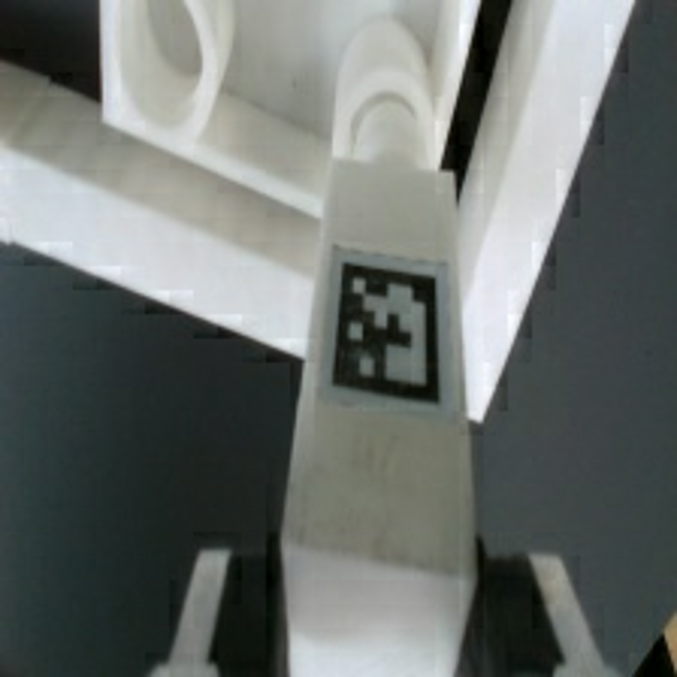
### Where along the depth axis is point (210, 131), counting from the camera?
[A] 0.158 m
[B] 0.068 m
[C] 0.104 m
A

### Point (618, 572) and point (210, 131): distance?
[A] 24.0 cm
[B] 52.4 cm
A

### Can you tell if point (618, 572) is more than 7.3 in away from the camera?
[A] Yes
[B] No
A

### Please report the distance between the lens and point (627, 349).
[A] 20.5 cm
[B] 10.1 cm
A

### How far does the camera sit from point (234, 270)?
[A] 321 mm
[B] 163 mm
B

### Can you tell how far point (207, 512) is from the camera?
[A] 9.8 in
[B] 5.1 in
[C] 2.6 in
A

